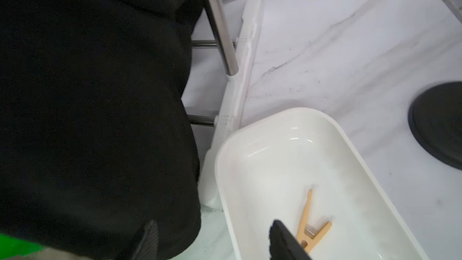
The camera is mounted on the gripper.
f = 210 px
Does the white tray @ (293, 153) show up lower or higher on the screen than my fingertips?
In the photo, the white tray @ (293, 153) appears higher than the fingertips.
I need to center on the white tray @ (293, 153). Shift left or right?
The side of the gripper that the white tray is on is the right.
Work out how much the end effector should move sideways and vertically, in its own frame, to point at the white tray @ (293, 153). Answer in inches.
To line the gripper up with the white tray @ (293, 153) in its own frame, it should move 4.7 inches to the right and 3.8 inches down.
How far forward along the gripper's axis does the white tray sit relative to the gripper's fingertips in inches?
In the gripper's forward direction, the gap from the tips to the white tray measures 7.5 inches.
